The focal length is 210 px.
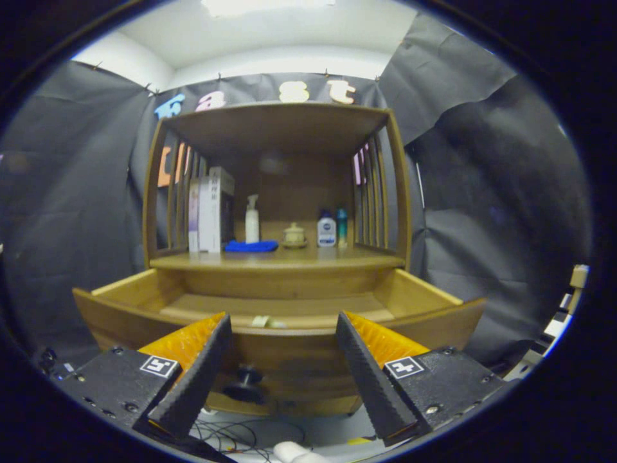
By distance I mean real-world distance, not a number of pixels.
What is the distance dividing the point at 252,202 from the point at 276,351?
60.3 centimetres

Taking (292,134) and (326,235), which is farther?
(326,235)

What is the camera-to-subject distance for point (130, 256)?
3.009ft

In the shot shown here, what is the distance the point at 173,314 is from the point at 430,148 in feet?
4.198

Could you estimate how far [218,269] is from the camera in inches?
13.71

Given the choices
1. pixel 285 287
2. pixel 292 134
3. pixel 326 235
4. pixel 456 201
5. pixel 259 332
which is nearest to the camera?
pixel 259 332

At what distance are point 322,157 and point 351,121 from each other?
11.26 inches

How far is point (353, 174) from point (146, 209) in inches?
25.48

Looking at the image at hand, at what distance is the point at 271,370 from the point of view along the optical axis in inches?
5.88

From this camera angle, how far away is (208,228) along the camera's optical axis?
21.08 inches

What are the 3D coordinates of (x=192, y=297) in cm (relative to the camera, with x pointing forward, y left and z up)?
(42.5, 28.0, -18.6)

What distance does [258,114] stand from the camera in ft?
1.308

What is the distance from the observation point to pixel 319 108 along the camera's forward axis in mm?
386

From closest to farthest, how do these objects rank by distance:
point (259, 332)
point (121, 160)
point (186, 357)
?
point (186, 357), point (259, 332), point (121, 160)

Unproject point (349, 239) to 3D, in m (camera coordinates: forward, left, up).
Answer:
(0.721, -0.147, -0.032)

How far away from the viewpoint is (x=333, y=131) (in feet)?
1.666

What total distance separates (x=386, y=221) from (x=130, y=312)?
518 millimetres

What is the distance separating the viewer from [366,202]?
0.600m

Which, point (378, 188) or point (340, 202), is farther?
point (340, 202)

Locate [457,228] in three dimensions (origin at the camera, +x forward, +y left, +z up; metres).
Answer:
(0.753, -0.682, 0.018)

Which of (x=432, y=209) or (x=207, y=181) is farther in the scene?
(x=432, y=209)

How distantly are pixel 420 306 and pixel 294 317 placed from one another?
235mm

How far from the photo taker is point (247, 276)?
44.6 cm
